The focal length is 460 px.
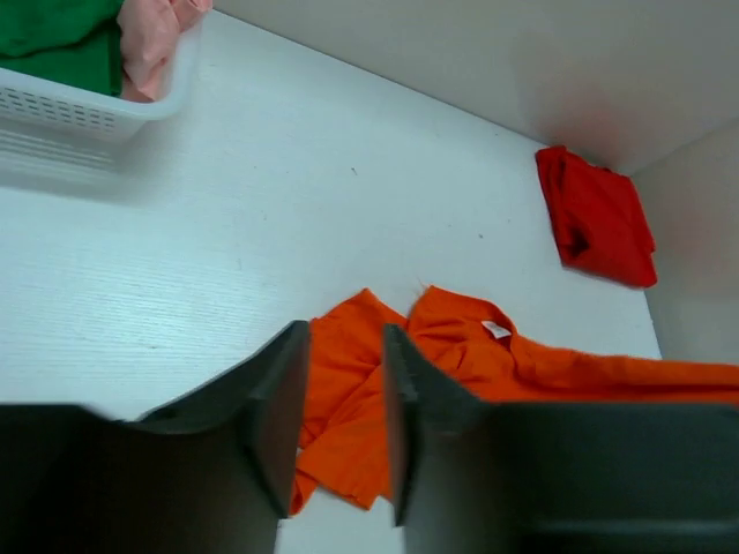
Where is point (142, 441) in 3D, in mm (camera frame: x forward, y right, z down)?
(43, -21, 15)

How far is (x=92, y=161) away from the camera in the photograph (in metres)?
0.404

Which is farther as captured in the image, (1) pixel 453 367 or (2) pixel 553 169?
(2) pixel 553 169

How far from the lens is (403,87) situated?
648 millimetres

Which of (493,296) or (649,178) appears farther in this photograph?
(649,178)

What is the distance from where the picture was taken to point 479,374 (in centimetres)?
53.9

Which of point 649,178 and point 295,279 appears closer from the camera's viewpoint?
point 295,279

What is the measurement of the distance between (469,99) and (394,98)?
13.5 centimetres

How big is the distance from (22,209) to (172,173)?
4.98 inches

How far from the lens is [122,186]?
0.411m

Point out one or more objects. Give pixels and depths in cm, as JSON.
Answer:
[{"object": "orange shirt", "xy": [462, 359], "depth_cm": 53.4}]

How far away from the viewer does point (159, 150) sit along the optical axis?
43.8 centimetres

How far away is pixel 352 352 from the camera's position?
464 millimetres

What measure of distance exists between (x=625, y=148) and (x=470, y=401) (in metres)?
0.906

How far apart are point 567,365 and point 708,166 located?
1.695 feet

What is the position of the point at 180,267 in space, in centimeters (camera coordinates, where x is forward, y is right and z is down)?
(41.3, -16.5, -1.3)

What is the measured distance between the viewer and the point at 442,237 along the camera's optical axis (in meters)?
0.592

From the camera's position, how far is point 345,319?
473 mm
